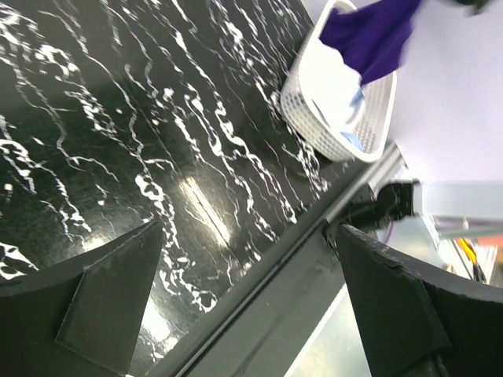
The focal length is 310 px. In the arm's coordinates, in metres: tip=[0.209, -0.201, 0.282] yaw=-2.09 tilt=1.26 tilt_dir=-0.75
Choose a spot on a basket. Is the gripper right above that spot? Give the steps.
Basket: at (301, 114)
Going straight down, the gripper lands at: (116, 264)
Gap right in the image ≈ 0.258 m
Gap up in the image ≈ 0.274 m
Image right, in the arm's axes = (cos(yaw), sin(yaw)) = (cos(-2.09), sin(-2.09)) = (-0.496, -0.868)
Image up, in the arm's axes = (-sin(yaw), cos(yaw)) = (0.868, -0.496)
Move = gap right · image right + gap up · image up = 0.258 · (-0.496, -0.868) + 0.274 · (0.868, -0.496) = (0.110, -0.360) m
Goal = tip + move = (0.209, -0.201) + (0.110, -0.360) = (0.319, -0.561) m
Distance to move = √(0.110² + (-0.360)²) = 0.376 m
Lined up (within 0.02 m)? 0.376 ≥ 0.02, so no
